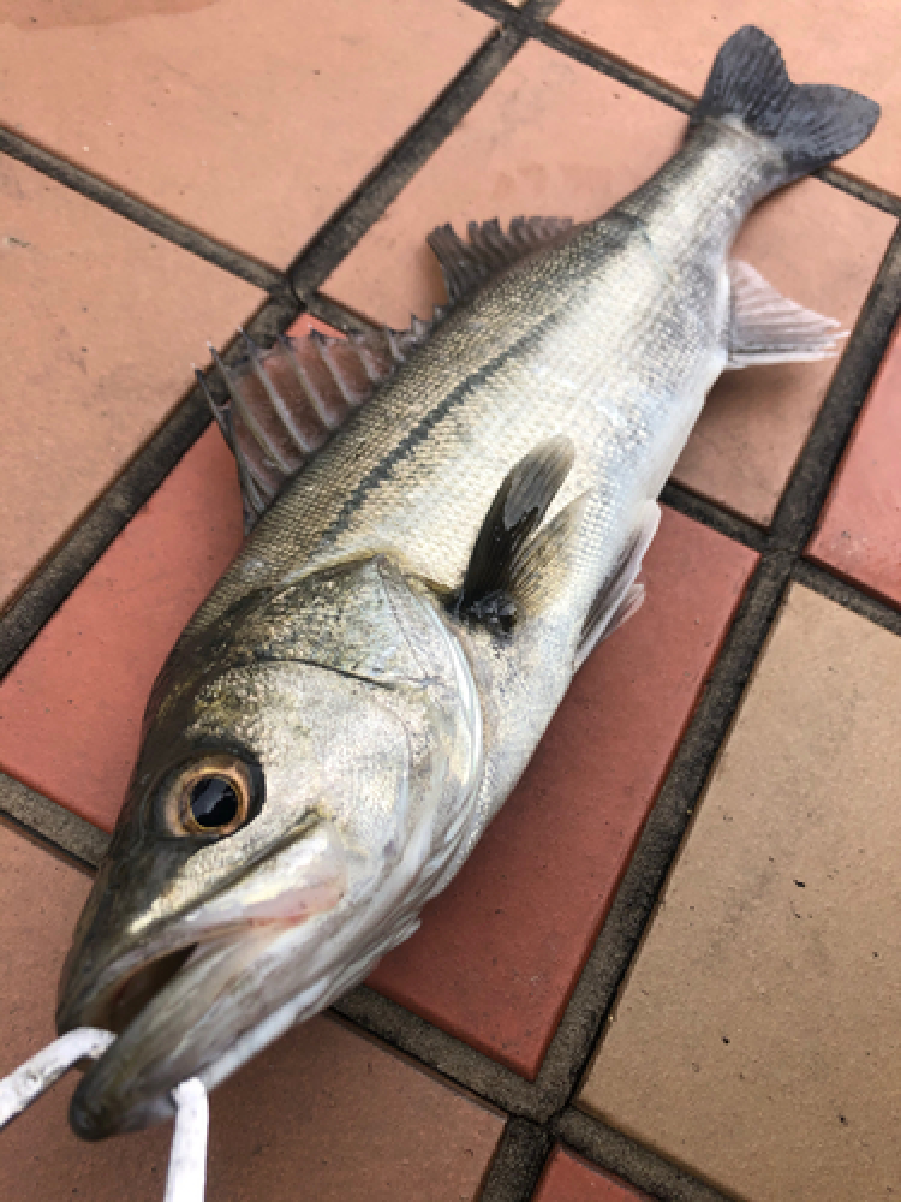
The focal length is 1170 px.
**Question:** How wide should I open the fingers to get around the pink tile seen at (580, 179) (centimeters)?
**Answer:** Approx. 13.8 cm

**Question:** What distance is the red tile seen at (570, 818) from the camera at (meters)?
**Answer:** Approx. 0.298 m

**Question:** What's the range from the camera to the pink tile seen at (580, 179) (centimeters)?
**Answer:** Approx. 36.7 cm

